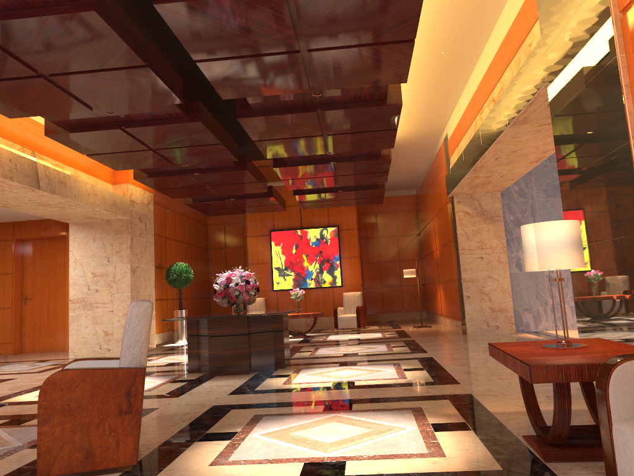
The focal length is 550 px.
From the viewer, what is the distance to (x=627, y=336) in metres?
3.81

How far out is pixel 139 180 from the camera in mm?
10388

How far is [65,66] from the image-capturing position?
5.36 meters

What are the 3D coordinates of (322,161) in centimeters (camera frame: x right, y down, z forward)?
(11, -99, 1000)

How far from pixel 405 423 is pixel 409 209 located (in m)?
14.3

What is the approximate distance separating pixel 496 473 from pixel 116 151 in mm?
7256

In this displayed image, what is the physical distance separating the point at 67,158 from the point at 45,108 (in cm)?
357

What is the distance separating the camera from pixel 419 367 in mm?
6562

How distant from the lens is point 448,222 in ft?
37.6

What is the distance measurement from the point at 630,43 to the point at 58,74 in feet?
16.7

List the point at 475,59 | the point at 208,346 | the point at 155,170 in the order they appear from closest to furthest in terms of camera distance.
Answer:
the point at 208,346
the point at 475,59
the point at 155,170

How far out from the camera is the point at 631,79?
361 centimetres

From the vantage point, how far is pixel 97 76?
563 centimetres

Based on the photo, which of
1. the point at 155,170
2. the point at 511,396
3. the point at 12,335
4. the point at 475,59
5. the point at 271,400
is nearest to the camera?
the point at 511,396

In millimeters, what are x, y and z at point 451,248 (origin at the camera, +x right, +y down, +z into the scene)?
(2781, 667, 11380)

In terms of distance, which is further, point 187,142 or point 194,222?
point 194,222

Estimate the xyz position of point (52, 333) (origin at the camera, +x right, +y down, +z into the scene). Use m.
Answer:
(-6.21, 2.77, 12.91)

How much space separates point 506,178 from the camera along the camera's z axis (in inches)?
374

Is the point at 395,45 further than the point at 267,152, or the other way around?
the point at 267,152

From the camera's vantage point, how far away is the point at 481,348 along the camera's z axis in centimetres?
826

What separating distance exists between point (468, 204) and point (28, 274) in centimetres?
1032

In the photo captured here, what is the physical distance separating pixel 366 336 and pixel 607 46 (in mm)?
8780

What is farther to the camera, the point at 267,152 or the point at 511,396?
the point at 267,152
